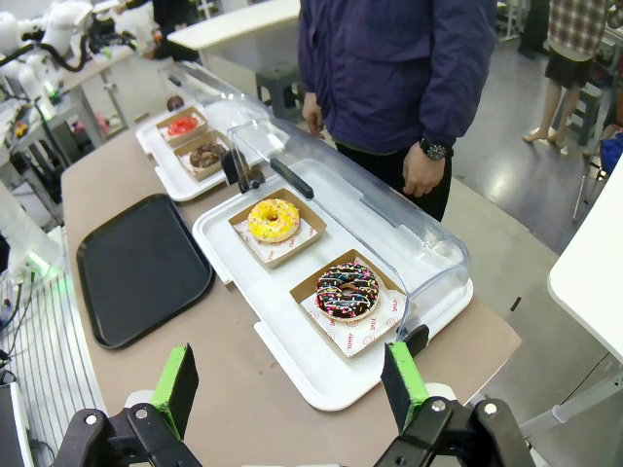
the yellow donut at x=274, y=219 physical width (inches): 3.6
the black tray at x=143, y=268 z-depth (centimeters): 64.3
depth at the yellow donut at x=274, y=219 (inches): 25.3
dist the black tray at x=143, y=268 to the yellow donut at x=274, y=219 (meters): 0.280
